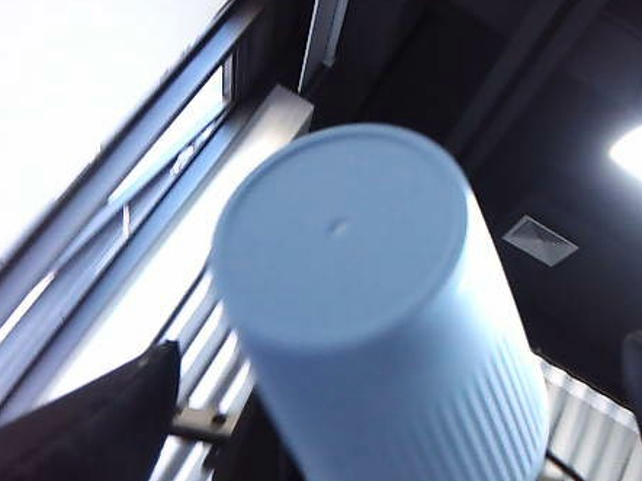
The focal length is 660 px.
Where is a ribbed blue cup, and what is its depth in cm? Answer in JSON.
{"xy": [360, 282], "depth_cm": 13.5}
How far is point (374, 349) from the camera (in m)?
0.13
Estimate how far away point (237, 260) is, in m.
0.14
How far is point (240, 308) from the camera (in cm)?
13.6
